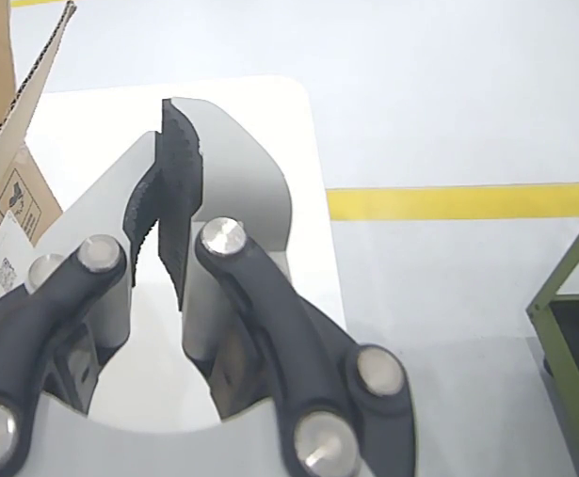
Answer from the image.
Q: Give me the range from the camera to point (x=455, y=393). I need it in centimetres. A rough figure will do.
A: 101 centimetres
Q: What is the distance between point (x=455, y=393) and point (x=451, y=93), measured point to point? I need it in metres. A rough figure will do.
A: 0.94 metres
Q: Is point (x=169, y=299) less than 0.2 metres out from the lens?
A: no
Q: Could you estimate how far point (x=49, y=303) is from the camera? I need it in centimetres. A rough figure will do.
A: 7 centimetres
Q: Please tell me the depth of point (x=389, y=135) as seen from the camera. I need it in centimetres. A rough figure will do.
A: 142 centimetres
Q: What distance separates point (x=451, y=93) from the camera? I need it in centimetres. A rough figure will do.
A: 154 centimetres
